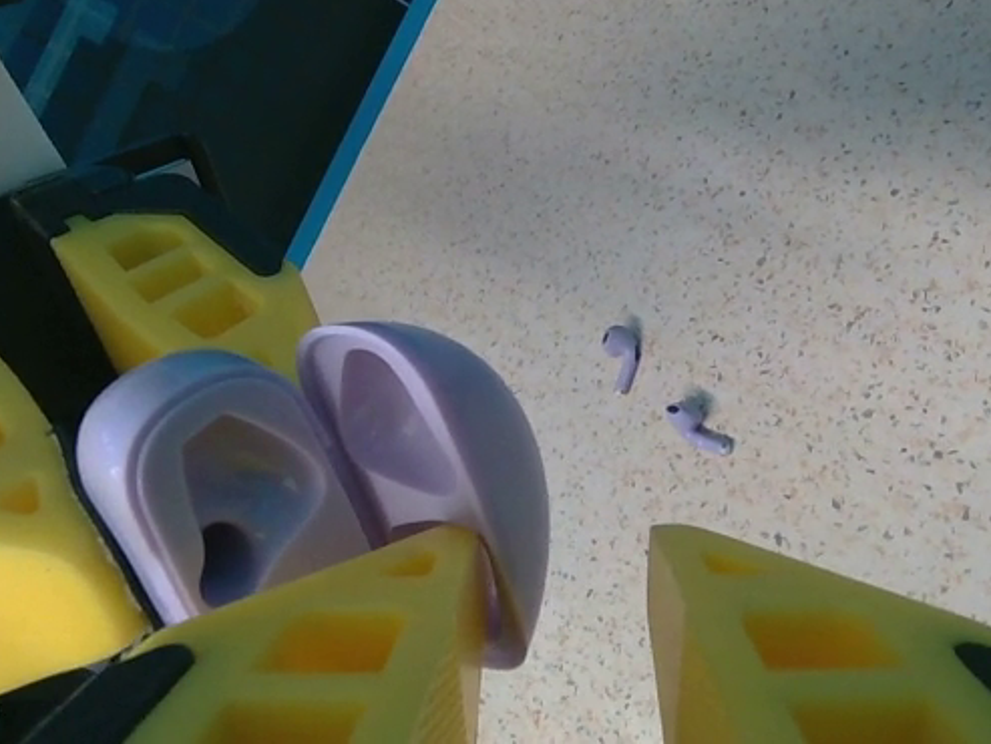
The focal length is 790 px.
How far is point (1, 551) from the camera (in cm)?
8.4
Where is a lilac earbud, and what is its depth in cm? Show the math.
Position in the image: (684, 413)
Edge pixels: (675, 405), (725, 455)
Apparent size = sqrt((725 - 675)^2 + (455 - 405)^2) = 71 px
Real size: about 2.9 cm
Depth = focal length * real size / apparent size = 790 * 2.9 / 71 = 32.3 cm
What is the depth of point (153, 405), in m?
0.081
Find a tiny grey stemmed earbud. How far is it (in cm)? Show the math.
Position in the image: (622, 342)
Edge pixels: (622, 326), (622, 393)
Apparent size = 393 - 326 = 67 px
Real size: about 3.2 cm
Depth = focal length * real size / apparent size = 790 * 3.2 / 67 = 37.7 cm
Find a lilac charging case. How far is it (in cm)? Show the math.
Position in the image: (234, 483)
Edge pixels: (76, 447), (547, 509)
Apparent size = sqrt((547 - 76)^2 + (509 - 447)^2) = 475 px
Real size: about 5.2 cm
Depth = focal length * real size / apparent size = 790 * 5.2 / 475 = 8.6 cm
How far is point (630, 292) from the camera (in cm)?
40.2
